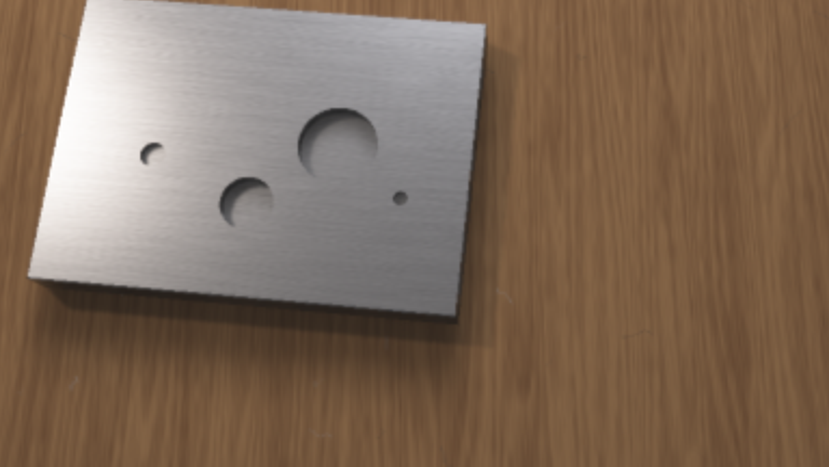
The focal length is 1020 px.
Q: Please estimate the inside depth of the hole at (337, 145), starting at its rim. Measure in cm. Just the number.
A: 0.7
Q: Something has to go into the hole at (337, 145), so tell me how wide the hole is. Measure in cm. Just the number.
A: 3.7
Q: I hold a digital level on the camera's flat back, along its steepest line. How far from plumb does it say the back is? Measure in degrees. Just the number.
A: 73
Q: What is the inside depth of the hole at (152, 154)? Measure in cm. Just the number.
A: 0.3
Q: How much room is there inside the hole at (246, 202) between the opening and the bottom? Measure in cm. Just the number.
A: 0.6
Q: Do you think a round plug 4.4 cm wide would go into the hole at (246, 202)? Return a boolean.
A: False
